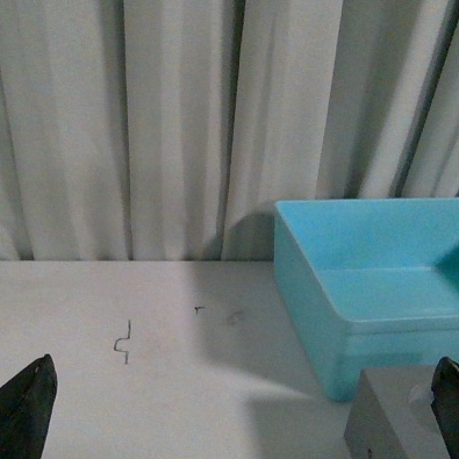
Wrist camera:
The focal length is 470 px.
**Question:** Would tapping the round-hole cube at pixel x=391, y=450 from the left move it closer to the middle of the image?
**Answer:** no

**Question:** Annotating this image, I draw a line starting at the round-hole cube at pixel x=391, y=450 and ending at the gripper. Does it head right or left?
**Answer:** left

